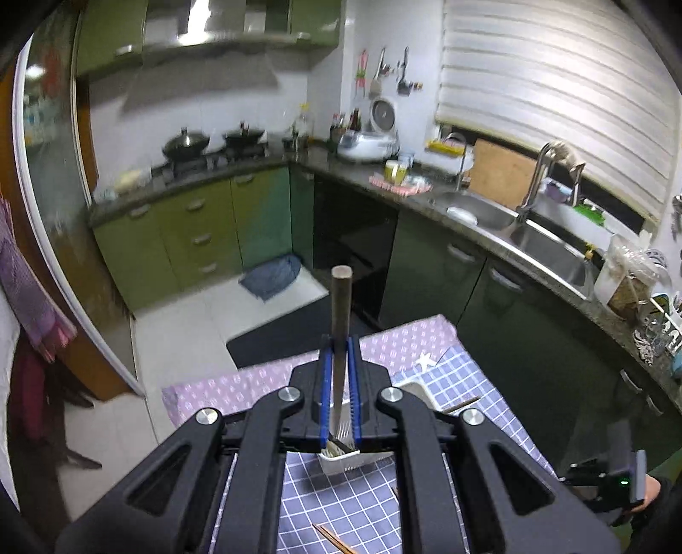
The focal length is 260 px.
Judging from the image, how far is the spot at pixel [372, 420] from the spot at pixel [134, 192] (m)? 1.65
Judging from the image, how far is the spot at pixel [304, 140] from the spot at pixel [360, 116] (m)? 0.43
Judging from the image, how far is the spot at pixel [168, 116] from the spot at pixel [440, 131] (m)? 1.79
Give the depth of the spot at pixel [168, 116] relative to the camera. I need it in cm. 125
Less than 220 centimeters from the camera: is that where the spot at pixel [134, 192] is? yep
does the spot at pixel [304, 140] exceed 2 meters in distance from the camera nope
